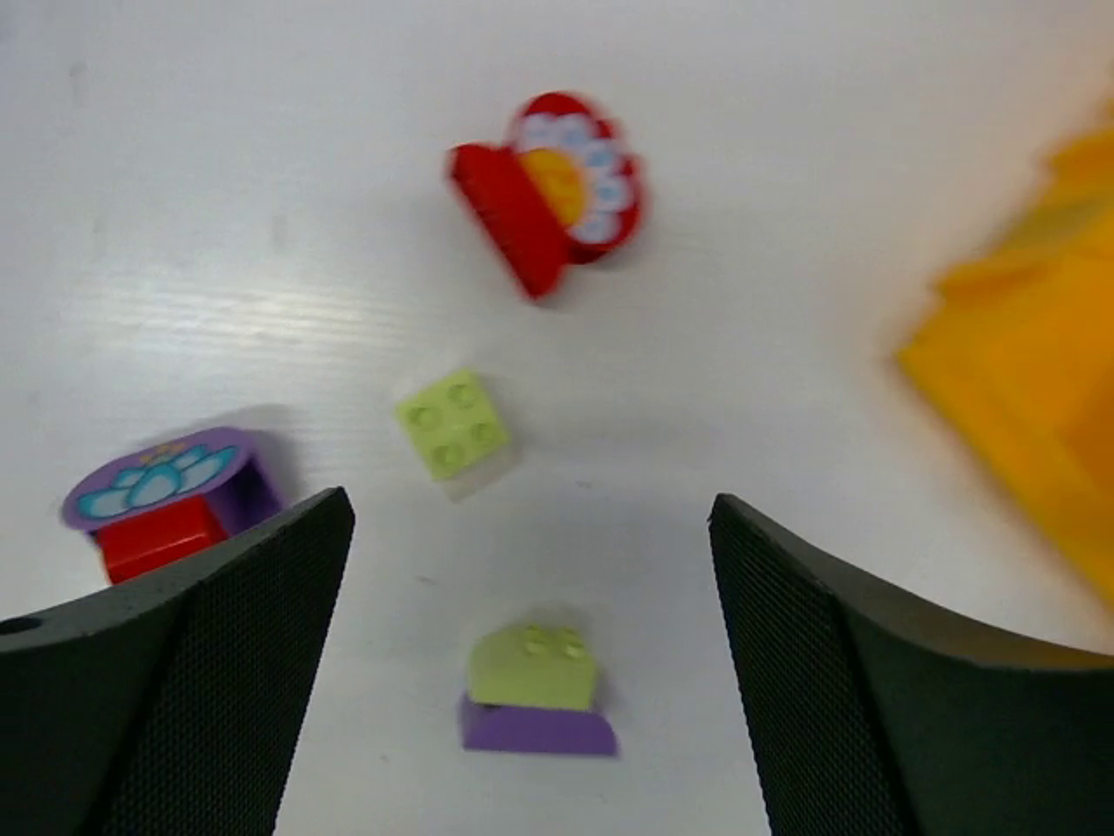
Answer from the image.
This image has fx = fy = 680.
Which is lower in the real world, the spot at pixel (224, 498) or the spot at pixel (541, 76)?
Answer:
The spot at pixel (541, 76).
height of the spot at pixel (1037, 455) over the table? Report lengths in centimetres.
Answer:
3.9 cm.
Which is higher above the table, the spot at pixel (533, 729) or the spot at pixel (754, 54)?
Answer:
The spot at pixel (533, 729).
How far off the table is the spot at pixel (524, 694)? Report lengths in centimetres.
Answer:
3.2 cm.
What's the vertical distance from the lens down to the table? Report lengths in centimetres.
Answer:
28.7 cm.
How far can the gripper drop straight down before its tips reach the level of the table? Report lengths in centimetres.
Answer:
14.1 cm.
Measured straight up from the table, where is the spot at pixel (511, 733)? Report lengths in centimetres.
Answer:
3.2 cm.
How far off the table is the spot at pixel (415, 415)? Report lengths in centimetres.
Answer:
4.0 cm.
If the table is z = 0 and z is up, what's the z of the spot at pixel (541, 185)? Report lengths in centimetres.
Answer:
3.2 cm.
